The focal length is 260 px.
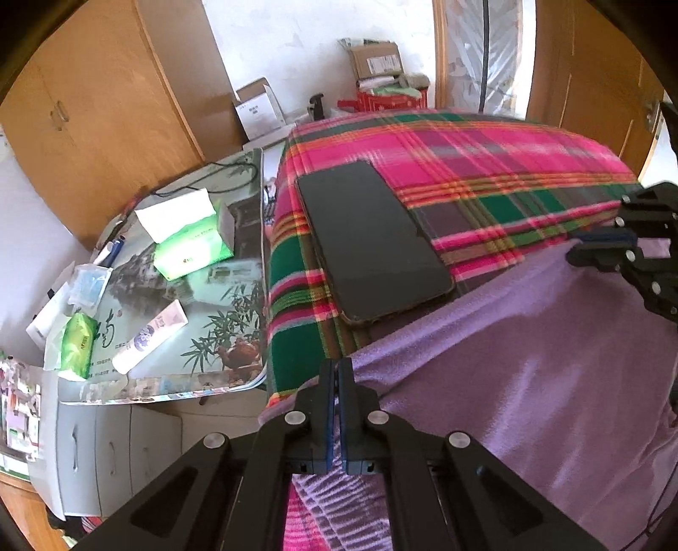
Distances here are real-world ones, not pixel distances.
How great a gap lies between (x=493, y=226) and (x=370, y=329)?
13.6cm

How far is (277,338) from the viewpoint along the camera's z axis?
158 mm

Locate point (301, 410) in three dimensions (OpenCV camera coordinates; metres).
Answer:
(-0.012, 0.038, 0.081)

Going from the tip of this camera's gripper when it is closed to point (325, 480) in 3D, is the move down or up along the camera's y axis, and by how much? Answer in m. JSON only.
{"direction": "down", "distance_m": 0.057}

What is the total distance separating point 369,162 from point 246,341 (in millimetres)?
249

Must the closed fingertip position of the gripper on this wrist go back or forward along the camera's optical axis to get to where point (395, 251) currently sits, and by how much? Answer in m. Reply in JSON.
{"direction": "forward", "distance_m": 0.038}

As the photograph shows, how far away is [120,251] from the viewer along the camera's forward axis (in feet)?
1.559

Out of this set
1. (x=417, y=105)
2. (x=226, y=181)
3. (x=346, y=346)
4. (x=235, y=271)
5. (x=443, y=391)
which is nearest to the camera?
(x=443, y=391)

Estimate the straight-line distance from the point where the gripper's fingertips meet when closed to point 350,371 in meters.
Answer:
0.028

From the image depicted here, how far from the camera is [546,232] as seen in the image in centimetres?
17.1

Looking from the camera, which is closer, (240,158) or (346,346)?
(346,346)

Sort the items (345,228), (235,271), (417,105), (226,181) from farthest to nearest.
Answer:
(417,105) → (226,181) → (235,271) → (345,228)

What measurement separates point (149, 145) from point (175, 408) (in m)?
0.972

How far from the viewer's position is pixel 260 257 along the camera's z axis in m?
0.372

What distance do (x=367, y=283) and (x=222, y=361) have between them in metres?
0.231

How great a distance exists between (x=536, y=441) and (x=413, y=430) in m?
0.097

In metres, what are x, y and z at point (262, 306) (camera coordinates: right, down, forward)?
(-0.097, 0.010, 0.329)

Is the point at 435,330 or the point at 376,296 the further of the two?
the point at 376,296

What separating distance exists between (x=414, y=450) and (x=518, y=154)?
36.0 centimetres

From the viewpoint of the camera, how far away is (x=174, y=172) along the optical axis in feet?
2.109

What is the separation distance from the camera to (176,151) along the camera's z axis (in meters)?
0.587

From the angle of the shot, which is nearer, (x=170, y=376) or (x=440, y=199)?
(x=440, y=199)

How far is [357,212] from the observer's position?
191 mm

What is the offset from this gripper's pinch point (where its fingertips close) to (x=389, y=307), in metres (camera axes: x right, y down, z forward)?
(0.031, -0.030, 0.020)

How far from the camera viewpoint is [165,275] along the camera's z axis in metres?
0.363

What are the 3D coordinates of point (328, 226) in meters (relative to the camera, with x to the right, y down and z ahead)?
(-0.006, -0.053, 0.187)

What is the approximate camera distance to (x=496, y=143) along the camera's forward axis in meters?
0.252
